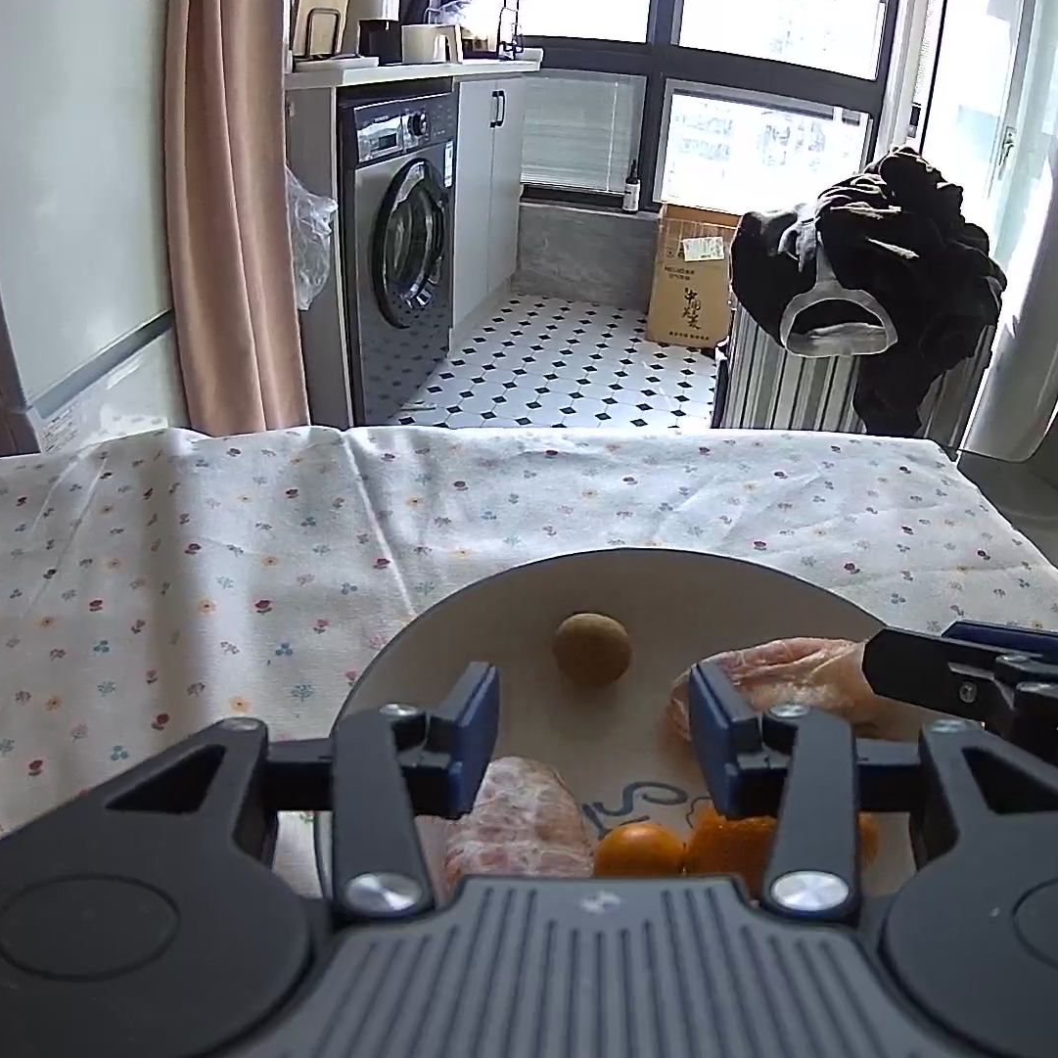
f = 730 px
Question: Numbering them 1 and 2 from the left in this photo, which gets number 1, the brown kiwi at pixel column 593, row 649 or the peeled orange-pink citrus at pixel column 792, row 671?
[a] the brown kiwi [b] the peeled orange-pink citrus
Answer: [a] the brown kiwi

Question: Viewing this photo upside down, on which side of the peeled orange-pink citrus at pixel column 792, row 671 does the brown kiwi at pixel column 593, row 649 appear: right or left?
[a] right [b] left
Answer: [a] right

